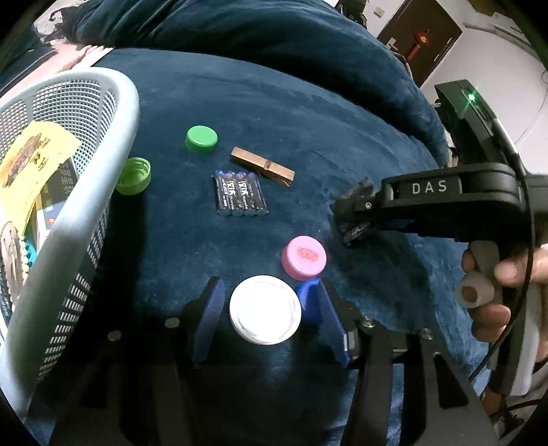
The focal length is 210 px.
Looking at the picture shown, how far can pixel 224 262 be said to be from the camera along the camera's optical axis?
0.13 meters

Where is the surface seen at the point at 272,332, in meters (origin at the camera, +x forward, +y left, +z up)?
(0.101, 0.001, -0.054)

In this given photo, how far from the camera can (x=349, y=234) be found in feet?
0.56

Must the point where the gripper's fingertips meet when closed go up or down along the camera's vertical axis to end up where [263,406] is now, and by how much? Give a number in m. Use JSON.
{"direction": "down", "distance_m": 0.064}

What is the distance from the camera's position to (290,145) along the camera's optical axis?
0.771 feet

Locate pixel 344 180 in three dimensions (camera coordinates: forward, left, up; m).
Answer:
(0.235, -0.084, 0.057)

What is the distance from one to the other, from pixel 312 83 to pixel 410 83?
0.33 meters

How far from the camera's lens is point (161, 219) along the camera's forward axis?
0.13 meters

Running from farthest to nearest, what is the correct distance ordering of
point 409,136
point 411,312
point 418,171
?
point 409,136 > point 418,171 > point 411,312

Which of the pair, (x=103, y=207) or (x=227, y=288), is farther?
(x=227, y=288)

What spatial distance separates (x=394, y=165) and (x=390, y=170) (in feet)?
0.13

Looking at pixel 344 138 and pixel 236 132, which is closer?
pixel 236 132

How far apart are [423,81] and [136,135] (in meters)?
2.38

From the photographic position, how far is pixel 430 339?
2.39 inches

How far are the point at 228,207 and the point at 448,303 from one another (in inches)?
10.99

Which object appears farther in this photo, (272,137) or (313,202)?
(272,137)

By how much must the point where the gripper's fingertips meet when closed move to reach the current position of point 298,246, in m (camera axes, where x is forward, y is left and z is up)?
(0.009, -0.017, 0.023)

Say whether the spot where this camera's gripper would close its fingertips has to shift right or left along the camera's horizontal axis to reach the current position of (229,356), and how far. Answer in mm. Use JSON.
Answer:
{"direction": "left", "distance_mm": 24}

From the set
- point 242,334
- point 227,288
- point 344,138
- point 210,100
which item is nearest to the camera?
point 242,334

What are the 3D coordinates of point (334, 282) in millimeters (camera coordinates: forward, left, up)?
(150, -46, -40)

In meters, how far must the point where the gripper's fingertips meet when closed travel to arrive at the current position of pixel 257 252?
0.03

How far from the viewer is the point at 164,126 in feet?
0.60

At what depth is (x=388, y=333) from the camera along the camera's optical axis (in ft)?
0.23

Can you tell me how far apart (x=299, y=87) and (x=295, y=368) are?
500 millimetres

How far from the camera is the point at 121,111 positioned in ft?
0.23

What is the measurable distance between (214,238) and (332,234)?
9.9 cm

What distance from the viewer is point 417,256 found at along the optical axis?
0.682 feet
